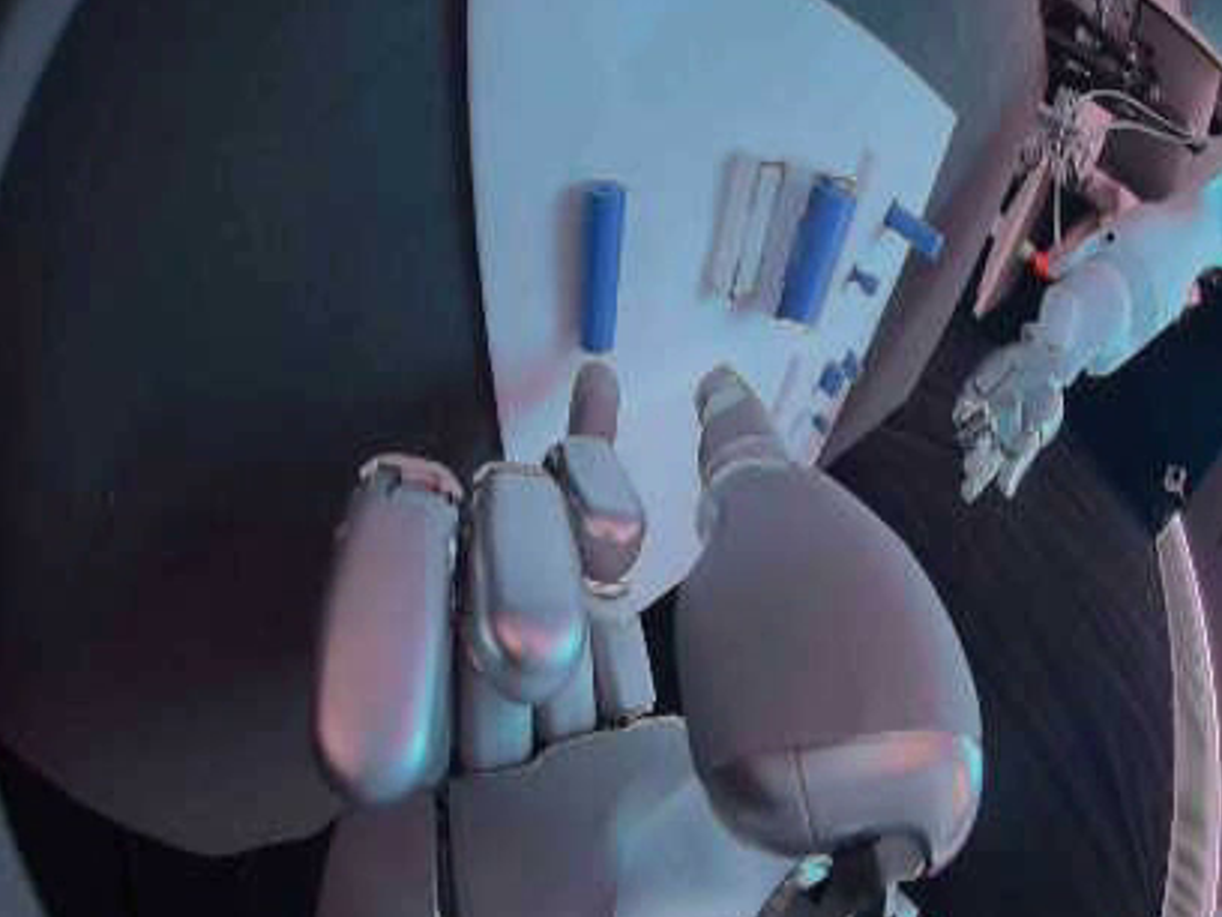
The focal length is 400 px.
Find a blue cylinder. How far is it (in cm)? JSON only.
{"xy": [822, 229], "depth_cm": 17.1}
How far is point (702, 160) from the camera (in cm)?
14.2
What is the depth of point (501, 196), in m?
0.105
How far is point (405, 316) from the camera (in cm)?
10.8
